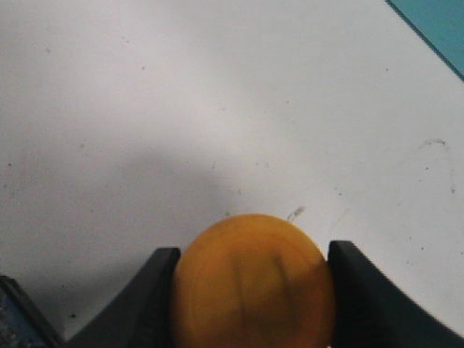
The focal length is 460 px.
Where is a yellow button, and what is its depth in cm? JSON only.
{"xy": [253, 303], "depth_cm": 8.8}
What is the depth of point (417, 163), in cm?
21.8
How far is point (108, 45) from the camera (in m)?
0.198
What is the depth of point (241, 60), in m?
0.211
